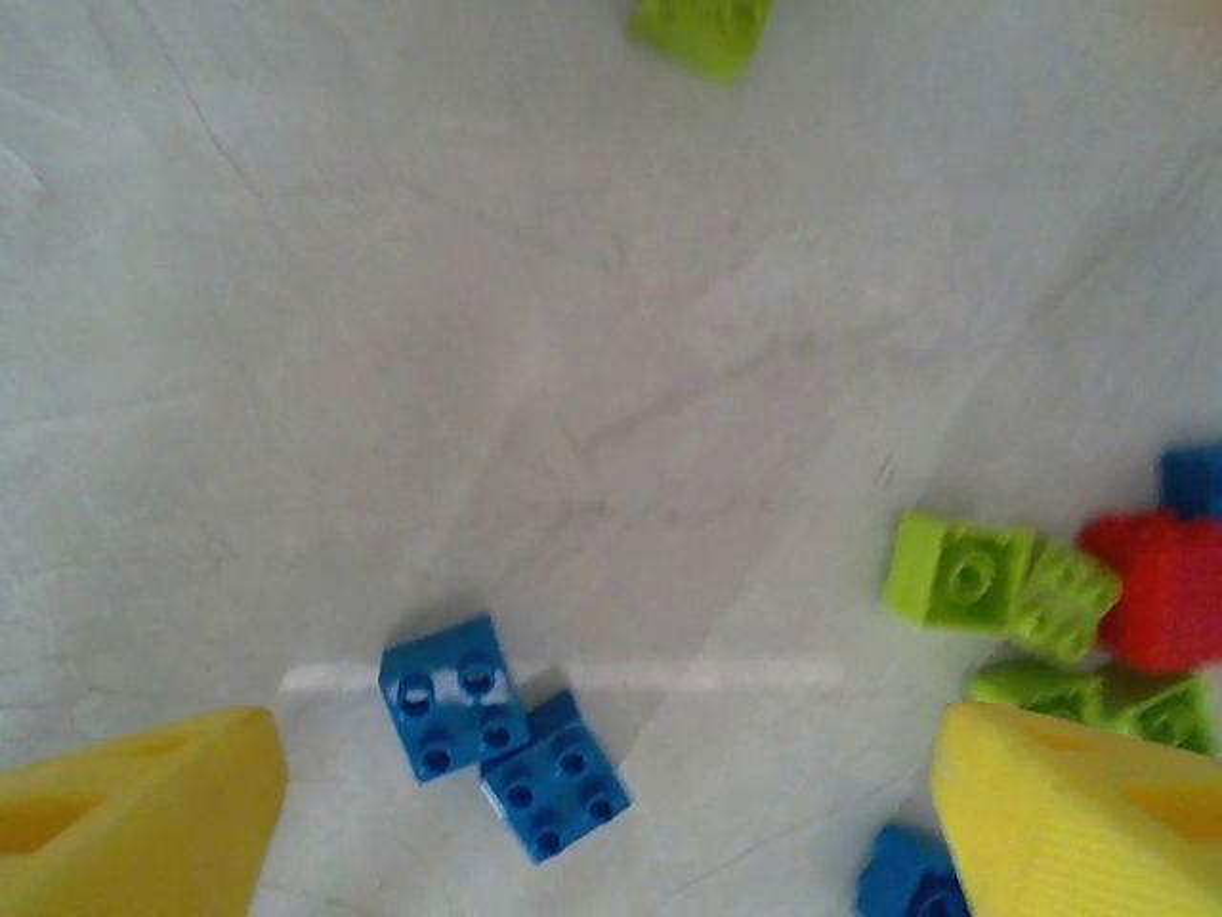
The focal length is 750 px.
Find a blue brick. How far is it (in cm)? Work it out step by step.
Location: (447, 686)
Endpoints: (428, 636), (476, 761)
Span in the image = sqrt((476 - 428)^2 + (761 - 636)^2) = 134 px
Real span: about 3.5 cm
Depth = focal length * real span / span in the image = 750 * 3.5 / 134 = 19.6 cm
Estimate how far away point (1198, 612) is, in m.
0.23
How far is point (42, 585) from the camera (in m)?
0.19
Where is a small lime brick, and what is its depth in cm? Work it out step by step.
Location: (711, 37)
Endpoints: (640, 41), (758, 41)
Span in the image = 758 - 640 = 118 px
Real span: about 3.1 cm
Depth = focal length * real span / span in the image = 750 * 3.1 / 118 = 19.7 cm
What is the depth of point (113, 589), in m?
0.19
